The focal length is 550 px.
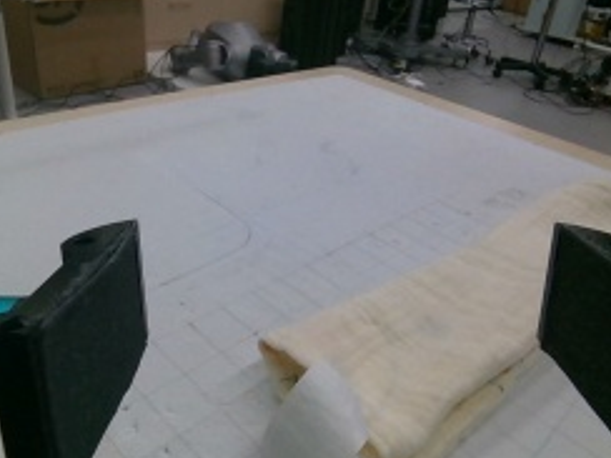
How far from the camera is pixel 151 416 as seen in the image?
206 mm

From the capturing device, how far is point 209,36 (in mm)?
2618

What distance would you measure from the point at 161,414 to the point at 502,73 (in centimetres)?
393.2

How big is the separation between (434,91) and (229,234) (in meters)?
3.058

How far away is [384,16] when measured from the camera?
398.6cm

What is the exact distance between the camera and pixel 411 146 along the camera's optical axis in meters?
0.481

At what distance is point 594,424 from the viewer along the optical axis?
0.230 metres

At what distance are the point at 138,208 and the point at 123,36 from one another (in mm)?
2356

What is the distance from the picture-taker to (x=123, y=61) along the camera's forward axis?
2.469 meters

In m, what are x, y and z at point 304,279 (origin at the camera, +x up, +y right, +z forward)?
(-0.027, -0.001, 0.294)

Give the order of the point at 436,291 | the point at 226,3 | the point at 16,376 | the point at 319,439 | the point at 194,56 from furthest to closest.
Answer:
the point at 226,3 > the point at 194,56 > the point at 436,291 > the point at 319,439 > the point at 16,376

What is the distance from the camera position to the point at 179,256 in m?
0.298

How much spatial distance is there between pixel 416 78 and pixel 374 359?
10.984ft

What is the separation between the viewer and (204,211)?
342 mm

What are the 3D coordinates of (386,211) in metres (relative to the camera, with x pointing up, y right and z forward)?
(0.012, 0.055, 0.371)

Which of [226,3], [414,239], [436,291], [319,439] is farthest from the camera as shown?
[226,3]

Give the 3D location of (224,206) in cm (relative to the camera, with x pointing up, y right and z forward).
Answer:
(1.5, -5.3, 35.1)

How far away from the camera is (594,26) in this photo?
3812mm

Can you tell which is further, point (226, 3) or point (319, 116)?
point (226, 3)

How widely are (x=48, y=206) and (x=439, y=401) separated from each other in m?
0.251

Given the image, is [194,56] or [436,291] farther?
[194,56]

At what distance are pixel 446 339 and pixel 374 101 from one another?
1.286ft

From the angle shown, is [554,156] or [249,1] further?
[249,1]
